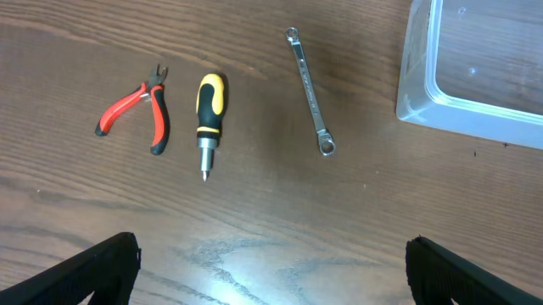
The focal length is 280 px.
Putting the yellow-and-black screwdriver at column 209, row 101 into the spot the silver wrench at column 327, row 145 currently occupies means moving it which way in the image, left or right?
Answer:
Right.
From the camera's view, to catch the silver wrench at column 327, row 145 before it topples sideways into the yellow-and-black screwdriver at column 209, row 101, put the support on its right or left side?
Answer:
Left.
